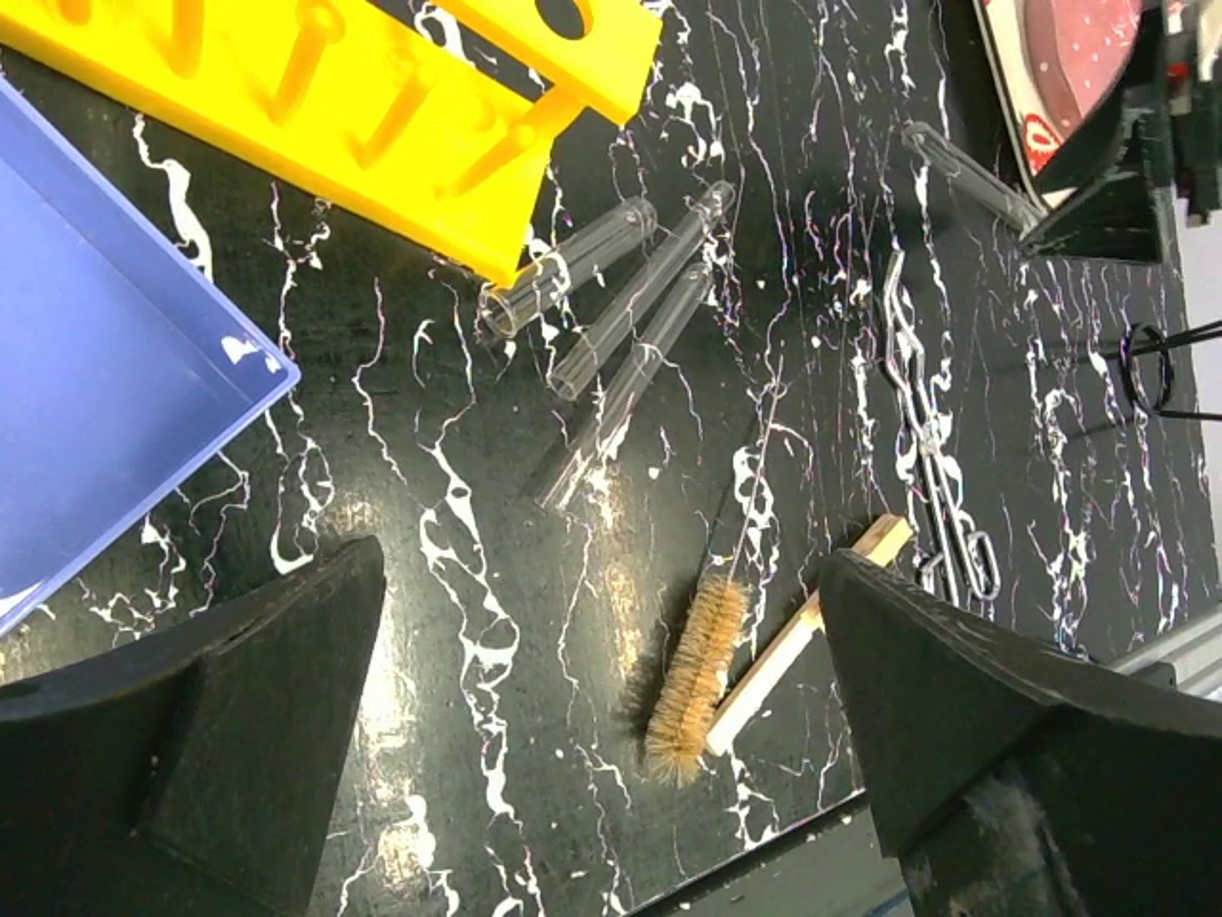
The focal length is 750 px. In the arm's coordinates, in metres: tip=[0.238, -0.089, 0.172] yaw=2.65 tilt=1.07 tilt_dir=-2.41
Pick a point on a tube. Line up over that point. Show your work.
Tube: at (604, 335)
Spot straight below the gripper: (383, 552)
Error right in the picture ≈ 0.097 m
Error up in the picture ≈ 0.101 m
Picture right, in the arm's axes = (cos(yaw), sin(yaw)) = (cos(2.65), sin(2.65)) = (-0.882, 0.472)
Picture up, in the arm's axes = (-sin(yaw), cos(yaw)) = (-0.472, -0.882)
Move = error right × picture right + error up × picture up = 0.097 × (-0.882, 0.472) + 0.101 × (-0.472, -0.882) = (-0.133, -0.043) m
Target = tip + move = (0.238, -0.089) + (-0.133, -0.043) = (0.105, -0.132) m
Distance to move = √((-0.133)² + (-0.043)²) = 0.140 m
Already lined up (within 0.02 m)? 0.140 ≥ 0.02, so no
